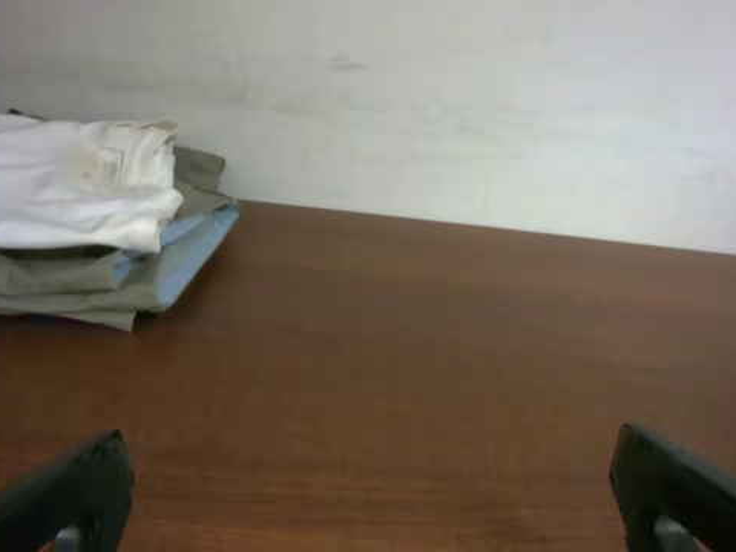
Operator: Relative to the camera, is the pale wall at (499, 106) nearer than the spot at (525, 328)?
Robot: Nope.
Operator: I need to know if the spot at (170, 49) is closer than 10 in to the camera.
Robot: Nope.
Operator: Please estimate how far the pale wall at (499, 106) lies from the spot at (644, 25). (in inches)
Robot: The segment joining the pale wall at (499, 106) and the spot at (644, 25) has a length of 6.6 in.
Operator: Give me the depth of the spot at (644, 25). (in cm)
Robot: From the viewpoint of this photo, the spot at (644, 25) is 52.0 cm away.
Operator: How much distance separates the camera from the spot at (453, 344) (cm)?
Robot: In this image, the depth of the spot at (453, 344) is roughly 41.9 cm.
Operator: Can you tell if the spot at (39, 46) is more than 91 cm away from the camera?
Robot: Nope.
